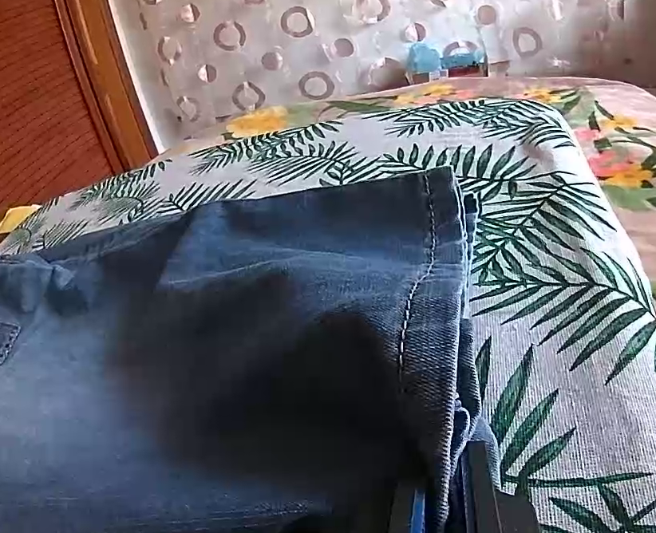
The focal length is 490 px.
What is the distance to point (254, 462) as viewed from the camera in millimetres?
134

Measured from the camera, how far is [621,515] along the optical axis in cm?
10.5

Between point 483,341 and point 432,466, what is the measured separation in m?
0.090

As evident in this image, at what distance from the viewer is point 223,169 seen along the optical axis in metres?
0.426

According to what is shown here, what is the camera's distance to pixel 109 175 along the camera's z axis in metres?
1.293

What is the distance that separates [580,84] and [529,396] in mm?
1320

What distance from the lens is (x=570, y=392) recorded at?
0.146m

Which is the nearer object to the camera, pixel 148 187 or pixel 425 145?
pixel 425 145

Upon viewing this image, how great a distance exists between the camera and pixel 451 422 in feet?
0.332

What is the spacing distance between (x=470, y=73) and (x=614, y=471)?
179.1 cm

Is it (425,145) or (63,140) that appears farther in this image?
(63,140)

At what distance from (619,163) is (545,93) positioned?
0.442 meters

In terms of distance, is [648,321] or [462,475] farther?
[648,321]

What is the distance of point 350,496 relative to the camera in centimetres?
11.3

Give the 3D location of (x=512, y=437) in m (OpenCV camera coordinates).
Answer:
(0.056, 0.053, 0.140)

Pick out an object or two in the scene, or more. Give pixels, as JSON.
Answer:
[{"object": "jeans", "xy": [170, 346]}]

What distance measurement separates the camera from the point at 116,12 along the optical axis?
1.934 m

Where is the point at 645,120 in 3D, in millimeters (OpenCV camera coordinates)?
(679, -357, 917)
